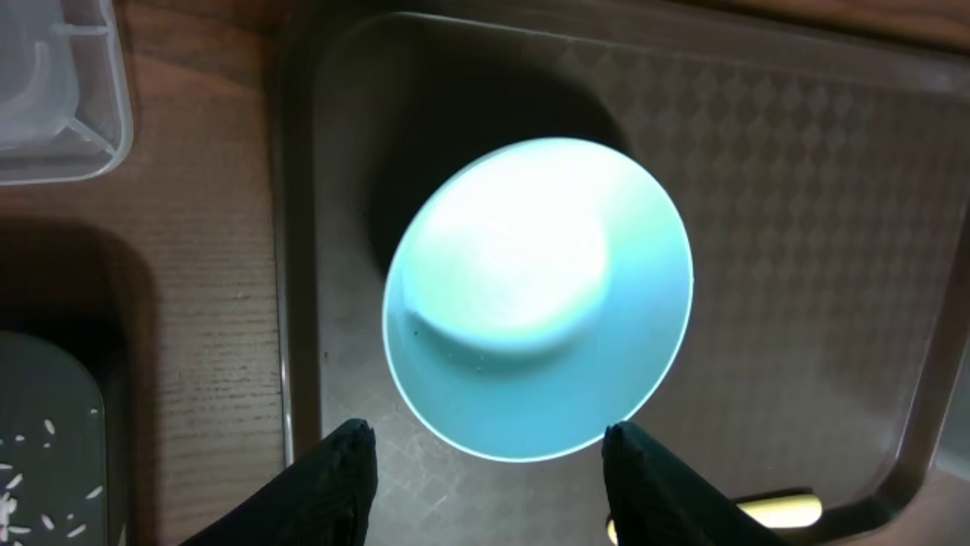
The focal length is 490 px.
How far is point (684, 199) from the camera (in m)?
0.24
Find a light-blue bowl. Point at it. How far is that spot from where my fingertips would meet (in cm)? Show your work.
Where the fingertips would meet: pixel (484, 448), depth: about 9.5 cm
Light-blue bowl: pixel (540, 288), depth: about 22.3 cm
Ahead = object depth - fingertip depth = 22.3 - 9.5 = 12.8 cm
Right of the fingertips: about 2.4 cm
Down from the fingertips: about -2.7 cm
Total distance = sqrt(ahead^2 + right^2 + down^2) = sqrt(12.8^2 + 2.4^2 + (-2.7)^2) = 13.3 cm
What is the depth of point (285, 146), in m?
0.18
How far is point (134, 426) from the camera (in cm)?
18.9
